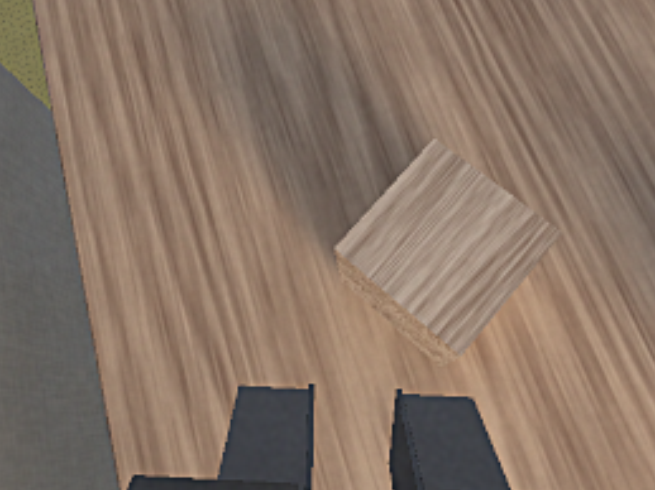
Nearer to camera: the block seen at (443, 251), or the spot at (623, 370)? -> The block seen at (443, 251).
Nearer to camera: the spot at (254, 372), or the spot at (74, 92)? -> The spot at (254, 372).
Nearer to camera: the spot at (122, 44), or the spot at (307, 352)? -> The spot at (307, 352).
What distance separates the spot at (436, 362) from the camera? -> 27.5 centimetres.
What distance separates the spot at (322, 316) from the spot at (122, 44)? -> 19.1 centimetres.
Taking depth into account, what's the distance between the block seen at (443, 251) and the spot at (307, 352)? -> 8.8 centimetres.
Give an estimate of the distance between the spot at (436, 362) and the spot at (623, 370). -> 8.0 centimetres.
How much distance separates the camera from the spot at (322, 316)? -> 28.5 centimetres.
